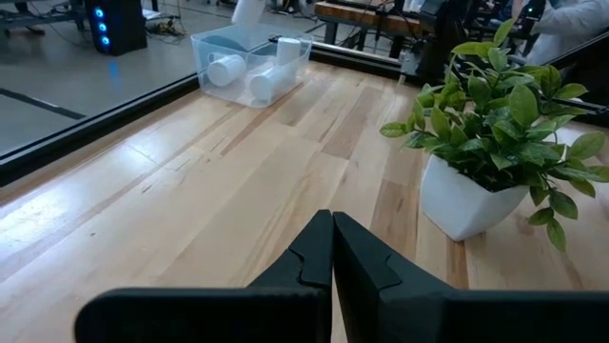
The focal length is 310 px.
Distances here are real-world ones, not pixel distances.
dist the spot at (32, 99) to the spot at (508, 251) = 307.9 cm.
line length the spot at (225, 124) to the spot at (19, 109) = 262.2 cm.
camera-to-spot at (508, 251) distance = 29.9 cm.
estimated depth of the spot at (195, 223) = 28.2 cm.
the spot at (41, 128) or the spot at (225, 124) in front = The spot at (225, 124).
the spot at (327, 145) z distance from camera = 42.3 cm.
